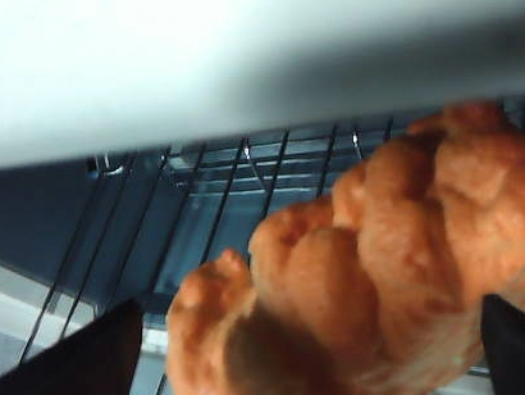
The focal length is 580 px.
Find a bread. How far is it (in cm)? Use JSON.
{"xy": [378, 282], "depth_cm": 12.1}
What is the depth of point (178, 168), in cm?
32.6
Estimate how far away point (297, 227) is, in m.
0.137
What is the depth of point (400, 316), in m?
0.121
